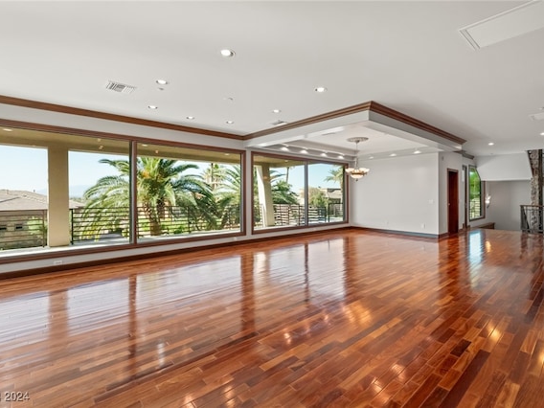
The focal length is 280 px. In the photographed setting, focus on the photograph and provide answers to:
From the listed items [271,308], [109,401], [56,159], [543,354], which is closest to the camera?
[109,401]

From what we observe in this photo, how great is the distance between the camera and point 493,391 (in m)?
1.85

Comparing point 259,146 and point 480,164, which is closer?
point 259,146

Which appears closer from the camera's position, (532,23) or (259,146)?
(532,23)

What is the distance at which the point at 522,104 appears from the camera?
4723 millimetres

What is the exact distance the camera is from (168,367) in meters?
2.24

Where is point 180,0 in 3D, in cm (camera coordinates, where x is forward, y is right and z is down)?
(233, -75, -167)

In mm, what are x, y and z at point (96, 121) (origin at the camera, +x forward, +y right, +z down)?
(5589, -3411, -1614)

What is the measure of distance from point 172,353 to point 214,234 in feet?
16.5

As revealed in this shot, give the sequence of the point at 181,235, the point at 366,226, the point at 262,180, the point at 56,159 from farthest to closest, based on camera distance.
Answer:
the point at 366,226 → the point at 262,180 → the point at 181,235 → the point at 56,159

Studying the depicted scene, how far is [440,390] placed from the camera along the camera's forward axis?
1.88 meters

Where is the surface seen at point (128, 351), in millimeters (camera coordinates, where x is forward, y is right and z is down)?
(2497, -1246, 1283)

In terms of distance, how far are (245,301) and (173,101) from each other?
11.4ft

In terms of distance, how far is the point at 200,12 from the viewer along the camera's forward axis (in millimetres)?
2472

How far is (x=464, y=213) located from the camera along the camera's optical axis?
1022 cm

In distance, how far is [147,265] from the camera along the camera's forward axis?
554cm

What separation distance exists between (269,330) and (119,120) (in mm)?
5225

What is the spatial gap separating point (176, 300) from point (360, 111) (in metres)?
4.14

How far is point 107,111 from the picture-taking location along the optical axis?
5.49m

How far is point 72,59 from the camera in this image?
133 inches

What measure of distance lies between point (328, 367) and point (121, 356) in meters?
1.73

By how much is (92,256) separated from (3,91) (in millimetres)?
3024

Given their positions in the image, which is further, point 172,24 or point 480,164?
point 480,164
